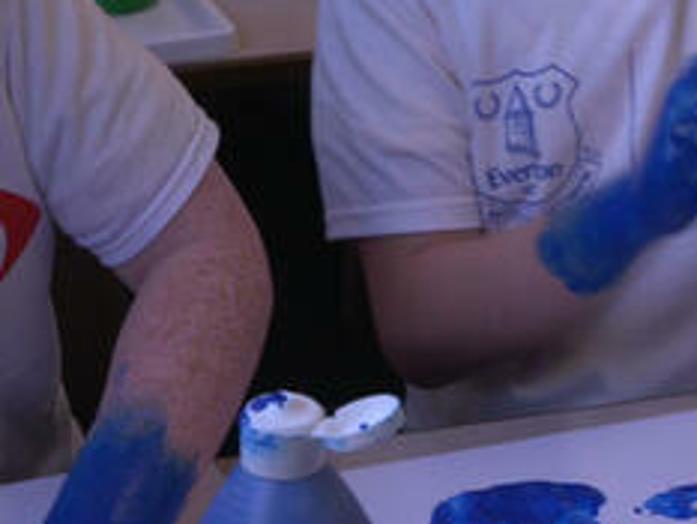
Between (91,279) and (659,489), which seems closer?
(659,489)

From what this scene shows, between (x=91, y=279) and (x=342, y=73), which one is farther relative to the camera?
(x=91, y=279)

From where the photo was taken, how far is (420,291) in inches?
55.6

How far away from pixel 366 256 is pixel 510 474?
0.94ft

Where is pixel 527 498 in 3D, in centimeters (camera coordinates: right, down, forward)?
(11, 14, 120)

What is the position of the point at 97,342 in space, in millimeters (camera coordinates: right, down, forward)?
(-260, 84, 2000)

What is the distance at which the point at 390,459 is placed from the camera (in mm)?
1239

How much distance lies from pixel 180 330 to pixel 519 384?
35 cm

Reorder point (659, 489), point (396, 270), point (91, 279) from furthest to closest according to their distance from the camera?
1. point (91, 279)
2. point (396, 270)
3. point (659, 489)

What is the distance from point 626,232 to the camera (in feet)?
4.05

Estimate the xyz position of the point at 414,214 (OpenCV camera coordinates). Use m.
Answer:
(0.05, -0.03, 1.41)

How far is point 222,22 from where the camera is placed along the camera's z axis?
1783 mm

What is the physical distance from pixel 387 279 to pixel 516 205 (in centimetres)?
12

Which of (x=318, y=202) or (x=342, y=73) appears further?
(x=318, y=202)

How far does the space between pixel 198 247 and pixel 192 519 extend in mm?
194

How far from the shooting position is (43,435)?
1.43 meters

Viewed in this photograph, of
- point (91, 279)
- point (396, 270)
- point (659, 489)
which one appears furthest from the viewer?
point (91, 279)

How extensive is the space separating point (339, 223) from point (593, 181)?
197 mm

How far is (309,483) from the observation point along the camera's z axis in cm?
77

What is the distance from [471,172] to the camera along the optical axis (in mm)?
1462

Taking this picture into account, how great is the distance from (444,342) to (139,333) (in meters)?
0.27

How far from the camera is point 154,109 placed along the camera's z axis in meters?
1.29

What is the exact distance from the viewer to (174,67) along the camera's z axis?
1.75 meters
